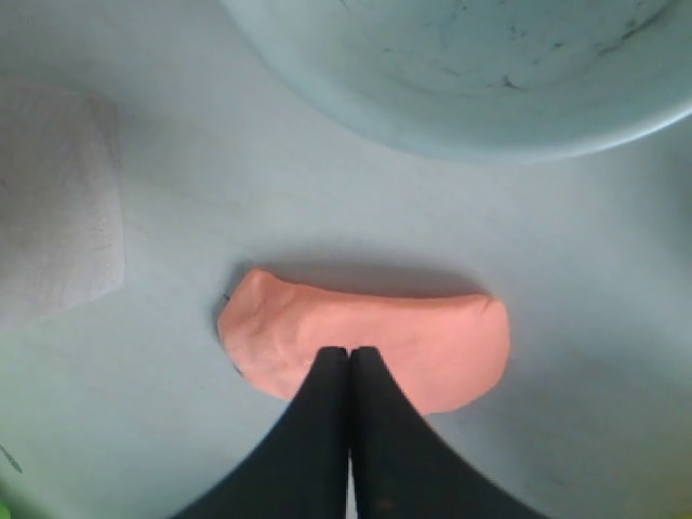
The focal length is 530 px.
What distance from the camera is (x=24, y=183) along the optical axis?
0.444 feet

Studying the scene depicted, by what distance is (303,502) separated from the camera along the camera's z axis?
63mm

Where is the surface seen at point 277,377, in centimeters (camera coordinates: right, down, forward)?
(-2.1, 4.5, 17.0)

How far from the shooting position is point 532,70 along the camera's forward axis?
142 millimetres

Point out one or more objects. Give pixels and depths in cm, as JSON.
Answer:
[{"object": "clay", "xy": [431, 329], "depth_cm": 15.6}]

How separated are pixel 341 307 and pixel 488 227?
5.0 centimetres

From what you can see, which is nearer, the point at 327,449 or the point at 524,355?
the point at 327,449

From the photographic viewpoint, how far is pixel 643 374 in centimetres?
16.0

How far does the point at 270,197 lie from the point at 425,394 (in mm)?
77

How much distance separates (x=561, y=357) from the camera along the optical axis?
16.2 cm

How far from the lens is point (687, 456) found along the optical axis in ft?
0.53

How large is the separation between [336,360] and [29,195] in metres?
0.09

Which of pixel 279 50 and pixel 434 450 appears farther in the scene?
pixel 279 50

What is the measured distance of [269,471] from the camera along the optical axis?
0.07m

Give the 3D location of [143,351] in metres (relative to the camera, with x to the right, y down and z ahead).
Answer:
(-0.069, 0.039, 0.183)

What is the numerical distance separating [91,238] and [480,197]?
0.12 meters

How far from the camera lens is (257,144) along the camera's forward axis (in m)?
0.17

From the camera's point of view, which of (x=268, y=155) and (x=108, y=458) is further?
(x=108, y=458)
